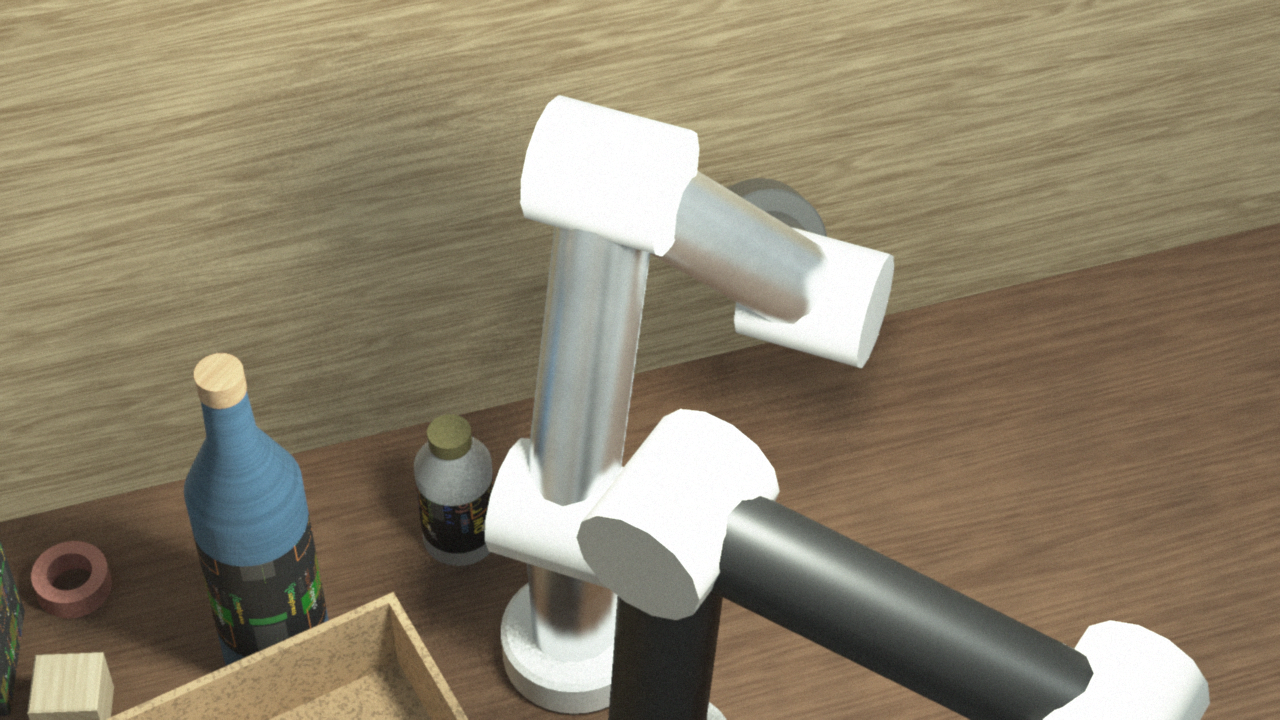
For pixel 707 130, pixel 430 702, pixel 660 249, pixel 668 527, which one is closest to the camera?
pixel 668 527

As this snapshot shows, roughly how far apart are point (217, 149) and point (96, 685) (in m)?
0.46

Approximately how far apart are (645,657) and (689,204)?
280mm

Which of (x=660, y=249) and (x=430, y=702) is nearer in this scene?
(x=660, y=249)

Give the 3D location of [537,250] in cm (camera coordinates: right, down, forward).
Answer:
(-8.6, -9.2, 219.9)

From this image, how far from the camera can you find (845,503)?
6.242ft

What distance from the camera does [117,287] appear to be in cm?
209.0

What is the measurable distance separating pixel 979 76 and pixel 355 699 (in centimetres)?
77.8

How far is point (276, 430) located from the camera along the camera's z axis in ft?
7.47

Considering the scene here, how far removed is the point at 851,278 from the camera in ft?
5.51

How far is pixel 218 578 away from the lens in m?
1.71

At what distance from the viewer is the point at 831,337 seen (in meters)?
1.69

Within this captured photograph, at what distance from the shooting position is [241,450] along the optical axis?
5.367 ft

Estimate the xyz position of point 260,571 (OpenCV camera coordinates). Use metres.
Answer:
(-0.245, 0.137, 1.697)

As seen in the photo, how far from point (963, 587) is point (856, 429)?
0.16 meters

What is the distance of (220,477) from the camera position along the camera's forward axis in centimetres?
164.6
